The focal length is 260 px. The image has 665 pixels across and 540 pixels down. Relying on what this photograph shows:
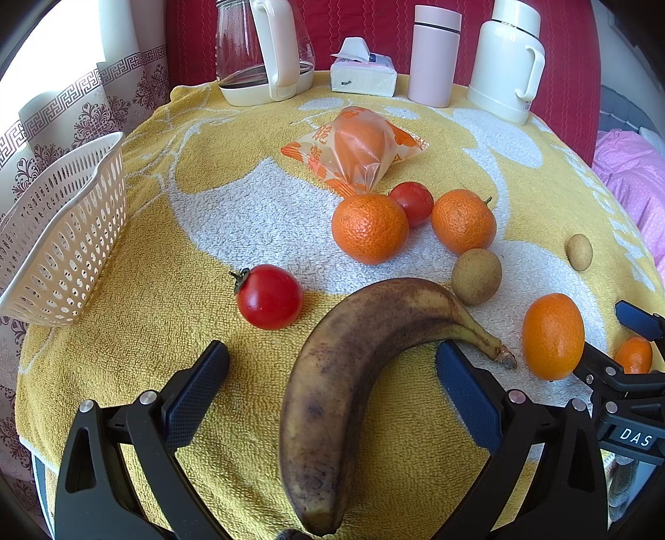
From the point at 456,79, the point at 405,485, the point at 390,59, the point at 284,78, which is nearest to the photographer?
the point at 405,485

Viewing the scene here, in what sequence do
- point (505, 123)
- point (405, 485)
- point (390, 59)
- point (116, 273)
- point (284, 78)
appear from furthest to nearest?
1. point (390, 59)
2. point (505, 123)
3. point (284, 78)
4. point (116, 273)
5. point (405, 485)

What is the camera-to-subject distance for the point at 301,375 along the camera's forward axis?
8.3 centimetres

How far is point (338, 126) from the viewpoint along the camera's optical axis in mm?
148

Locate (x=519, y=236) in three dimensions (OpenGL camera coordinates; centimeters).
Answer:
(14.0, 2.7, -14.9)

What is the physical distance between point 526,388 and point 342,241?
0.123 metres

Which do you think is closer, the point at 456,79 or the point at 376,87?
the point at 376,87

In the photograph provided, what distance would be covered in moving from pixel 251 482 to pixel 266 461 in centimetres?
1.3

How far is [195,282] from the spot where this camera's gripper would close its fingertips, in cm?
8.2

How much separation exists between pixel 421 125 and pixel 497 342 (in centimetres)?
23.1

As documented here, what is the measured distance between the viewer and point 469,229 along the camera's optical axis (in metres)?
0.116

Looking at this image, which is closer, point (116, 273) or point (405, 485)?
point (405, 485)

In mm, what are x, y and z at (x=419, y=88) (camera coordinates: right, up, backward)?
(126, 258, -276)

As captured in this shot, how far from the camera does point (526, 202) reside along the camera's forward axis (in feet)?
0.562

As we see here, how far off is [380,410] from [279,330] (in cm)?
5.9

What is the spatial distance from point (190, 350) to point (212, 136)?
0.748 ft

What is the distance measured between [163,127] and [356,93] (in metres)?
0.287

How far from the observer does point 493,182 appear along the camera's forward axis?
184 mm

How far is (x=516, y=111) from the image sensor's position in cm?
28.0

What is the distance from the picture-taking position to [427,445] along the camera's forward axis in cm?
8.2

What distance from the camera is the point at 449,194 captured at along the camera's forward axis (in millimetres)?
126

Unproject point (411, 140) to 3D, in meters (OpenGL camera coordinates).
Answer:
(0.059, 0.096, -0.163)

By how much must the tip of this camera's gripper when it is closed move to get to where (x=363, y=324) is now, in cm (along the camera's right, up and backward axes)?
(1.3, 1.6, 3.8)

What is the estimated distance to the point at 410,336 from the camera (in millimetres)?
96

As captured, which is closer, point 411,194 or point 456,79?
point 411,194

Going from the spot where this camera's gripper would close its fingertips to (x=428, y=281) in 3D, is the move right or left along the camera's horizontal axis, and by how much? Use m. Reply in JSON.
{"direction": "right", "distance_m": 0.044}

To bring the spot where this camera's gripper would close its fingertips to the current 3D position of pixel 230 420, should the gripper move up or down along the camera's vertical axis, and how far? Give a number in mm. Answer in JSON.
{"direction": "down", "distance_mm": 28}
